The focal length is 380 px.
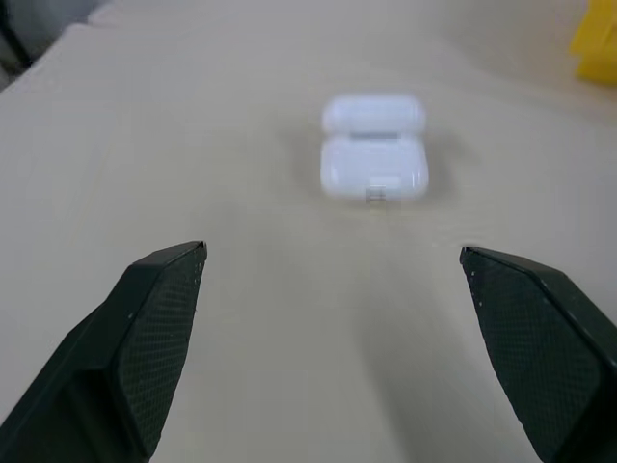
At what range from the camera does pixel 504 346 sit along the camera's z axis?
0.08m

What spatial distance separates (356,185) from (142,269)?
11.7 cm

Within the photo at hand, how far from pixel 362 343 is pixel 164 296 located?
3.36 inches

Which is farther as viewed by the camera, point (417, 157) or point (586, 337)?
point (417, 157)

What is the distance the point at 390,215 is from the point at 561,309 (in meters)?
0.11

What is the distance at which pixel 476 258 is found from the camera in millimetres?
96

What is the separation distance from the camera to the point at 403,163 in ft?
0.57

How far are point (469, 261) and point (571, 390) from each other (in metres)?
0.04

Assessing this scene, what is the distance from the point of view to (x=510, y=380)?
7.7 centimetres

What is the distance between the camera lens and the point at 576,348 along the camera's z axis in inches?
2.38

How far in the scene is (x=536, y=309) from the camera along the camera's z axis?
6.9cm

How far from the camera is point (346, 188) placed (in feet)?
0.57

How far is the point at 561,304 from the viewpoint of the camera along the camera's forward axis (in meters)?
0.07

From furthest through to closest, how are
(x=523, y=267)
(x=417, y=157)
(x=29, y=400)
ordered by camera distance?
(x=417, y=157)
(x=523, y=267)
(x=29, y=400)

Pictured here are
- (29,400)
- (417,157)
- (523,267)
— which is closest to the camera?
(29,400)

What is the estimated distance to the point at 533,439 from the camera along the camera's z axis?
0.07 m

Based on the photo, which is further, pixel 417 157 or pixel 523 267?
pixel 417 157

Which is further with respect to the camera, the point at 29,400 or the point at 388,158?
the point at 388,158

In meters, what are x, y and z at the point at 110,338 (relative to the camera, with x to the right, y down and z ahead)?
(-0.031, 0.017, 0.060)

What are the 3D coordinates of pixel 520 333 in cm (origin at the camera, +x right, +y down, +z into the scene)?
(4.2, 2.0, 7.4)

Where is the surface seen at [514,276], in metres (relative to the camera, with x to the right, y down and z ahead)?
(0.042, 0.009, 0.077)

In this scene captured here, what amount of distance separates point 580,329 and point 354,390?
8.5cm
